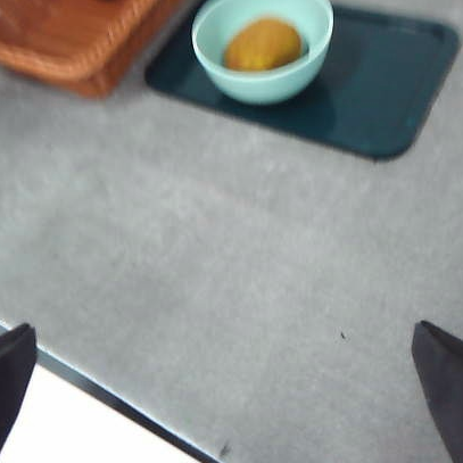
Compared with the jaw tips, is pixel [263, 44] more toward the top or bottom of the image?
Pixel [263, 44] is closer to the top edge than the jaw tips.

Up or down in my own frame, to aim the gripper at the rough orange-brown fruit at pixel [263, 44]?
It's up.

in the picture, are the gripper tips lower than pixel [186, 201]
Yes.

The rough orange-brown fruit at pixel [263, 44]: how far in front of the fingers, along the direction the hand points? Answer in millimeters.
About 358 millimeters, forward only.

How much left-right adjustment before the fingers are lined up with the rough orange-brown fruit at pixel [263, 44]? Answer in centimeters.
Around 3.3 centimeters right.

